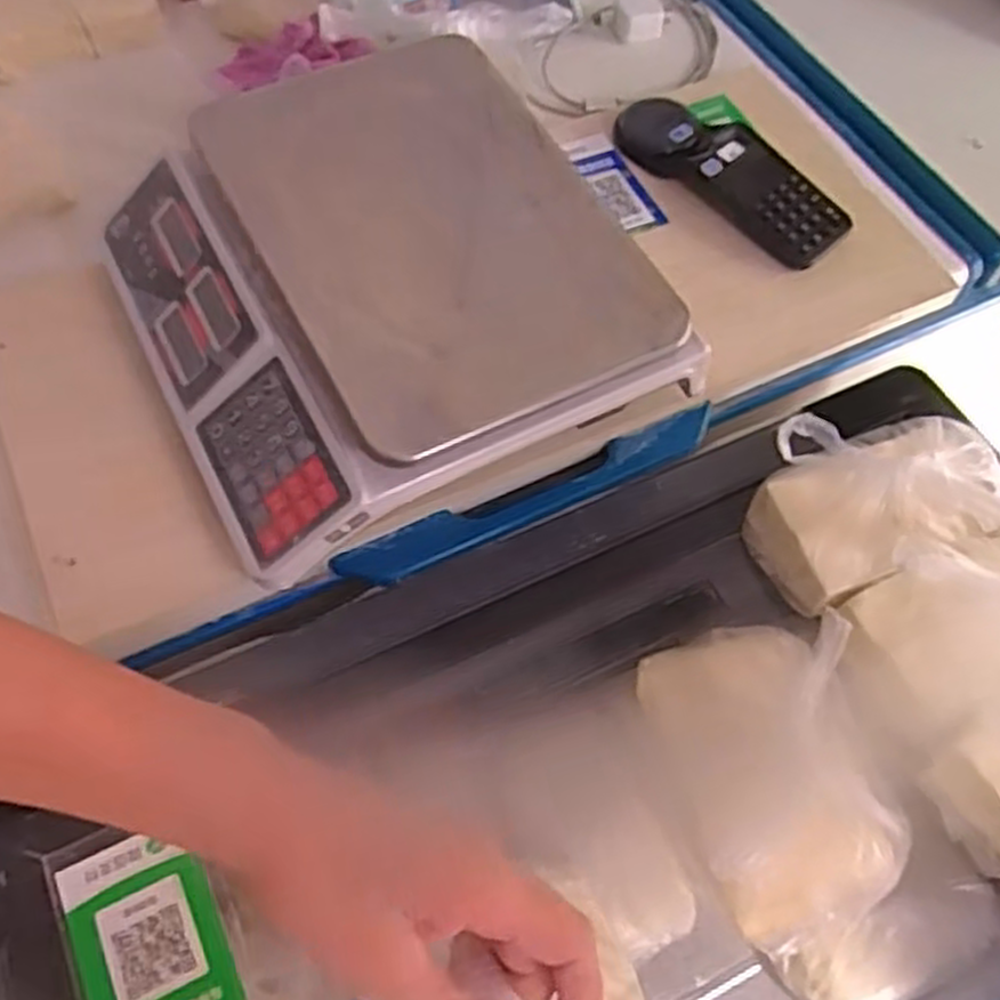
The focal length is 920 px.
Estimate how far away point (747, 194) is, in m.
0.743
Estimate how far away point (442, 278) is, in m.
0.575
